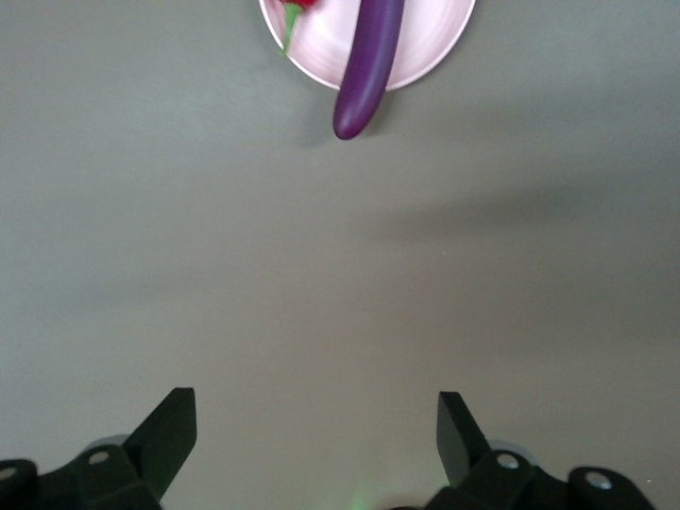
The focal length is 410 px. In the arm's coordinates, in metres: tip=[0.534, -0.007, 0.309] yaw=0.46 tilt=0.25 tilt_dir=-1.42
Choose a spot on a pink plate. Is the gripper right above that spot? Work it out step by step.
Pink plate: at (435, 41)
Spot straight below the gripper: (354, 224)
Gap right in the picture ≈ 0.079 m
Gap up in the picture ≈ 0.181 m
Picture right, in the arm's axes = (cos(yaw), sin(yaw)) = (cos(0.46), sin(0.46)) = (0.896, 0.444)
Picture up, in the arm's axes = (-sin(yaw), cos(yaw)) = (-0.444, 0.896)
Move = gap right · picture right + gap up · picture up = 0.079 · (0.896, 0.444) + 0.181 · (-0.444, 0.896) = (-0.010, 0.197) m
New position = tip + move = (0.534, -0.007) + (-0.010, 0.197) = (0.524, 0.190) m
Length of the move = √((-0.010)² + 0.197²) = 0.197 m
Lined up (within 0.02 m)? 0.197 ≥ 0.02, so no
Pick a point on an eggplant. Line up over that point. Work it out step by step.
Eggplant: at (366, 64)
Spot straight below the gripper: (354, 224)
Gap right in the picture ≈ 0.016 m
Gap up in the picture ≈ 0.157 m
Picture right, in the arm's axes = (cos(yaw), sin(yaw)) = (cos(0.46), sin(0.46)) = (0.896, 0.444)
Picture up, in the arm's axes = (-sin(yaw), cos(yaw)) = (-0.444, 0.896)
Move = gap right · picture right + gap up · picture up = 0.016 · (0.896, 0.444) + 0.157 · (-0.444, 0.896) = (-0.055, 0.148) m
New position = tip + move = (0.534, -0.007) + (-0.055, 0.148) = (0.479, 0.141) m
Length of the move = √((-0.055)² + 0.148²) = 0.158 m
Lined up already (within 0.02 m)? 0.158 ≥ 0.02, so no
